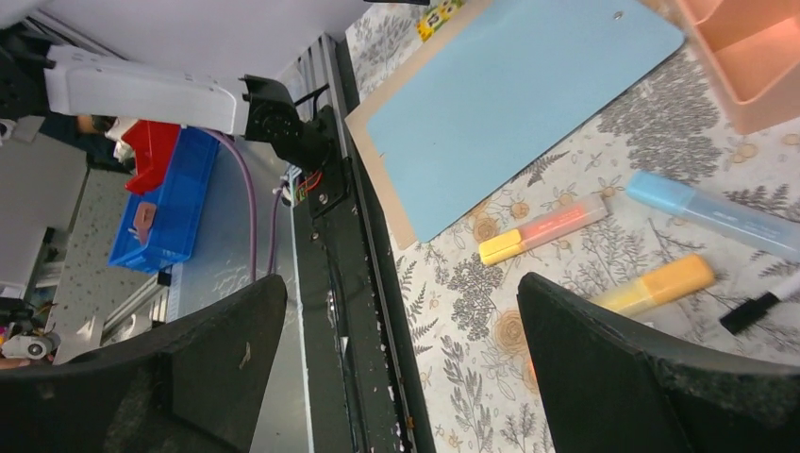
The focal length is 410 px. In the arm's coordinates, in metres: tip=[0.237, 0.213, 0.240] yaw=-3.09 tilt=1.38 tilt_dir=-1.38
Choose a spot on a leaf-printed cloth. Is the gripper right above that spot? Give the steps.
Leaf-printed cloth: pixel (662, 132)
Spot straight below the gripper: (587, 360)
Gap right in the picture ≈ 0.097 m
Gap up in the picture ≈ 0.173 m
Picture right, in the arm's axes = (cos(yaw), sin(yaw)) = (cos(-3.09), sin(-3.09)) = (-0.999, -0.052)
Picture up, in the arm's axes = (-sin(yaw), cos(yaw)) = (0.052, -0.999)
Move = gap right * picture right + gap up * picture up = 0.097 * (-0.999, -0.052) + 0.173 * (0.052, -0.999) = (-0.088, -0.178) m
New position = tip + move = (0.237, 0.213) + (-0.088, -0.178) = (0.149, 0.035) m
Length of the move = sqrt((-0.088)^2 + (-0.178)^2) = 0.199 m
Lined up (within 0.02 m)? 0.199 >= 0.02, so no
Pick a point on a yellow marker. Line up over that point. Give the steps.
Yellow marker: pixel (678, 278)
Spot straight below the gripper: (587, 360)
Gap right in the picture ≈ 0.076 m
Gap up in the picture ≈ 0.044 m
Picture right, in the arm's axes = (cos(yaw), sin(yaw)) = (cos(-3.09), sin(-3.09)) = (-0.999, -0.052)
Picture up, in the arm's axes = (-sin(yaw), cos(yaw)) = (0.052, -0.999)
Move = gap right * picture right + gap up * picture up = 0.076 * (-0.999, -0.052) + 0.044 * (0.052, -0.999) = (-0.074, -0.048) m
New position = tip + move = (0.237, 0.213) + (-0.074, -0.048) = (0.163, 0.165) m
Length of the move = sqrt((-0.074)^2 + (-0.048)^2) = 0.088 m
Lined up before the move (within 0.02 m)? 0.088 >= 0.02, so no
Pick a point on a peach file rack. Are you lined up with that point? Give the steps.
Peach file rack: pixel (745, 30)
Spot straight below the gripper: (587, 360)
Gap right in the picture ≈ 0.170 m
Gap up in the picture ≈ 0.229 m
Picture right, in the arm's axes = (cos(yaw), sin(yaw)) = (cos(-3.09), sin(-3.09)) = (-0.999, -0.052)
Picture up, in the arm's axes = (-sin(yaw), cos(yaw)) = (0.052, -0.999)
Move = gap right * picture right + gap up * picture up = 0.170 * (-0.999, -0.052) + 0.229 * (0.052, -0.999) = (-0.158, -0.238) m
New position = tip + move = (0.237, 0.213) + (-0.158, -0.238) = (0.079, -0.025) m
Length of the move = sqrt((-0.158)^2 + (-0.238)^2) = 0.286 m
Lined up (within 0.02 m)? 0.286 >= 0.02, so no
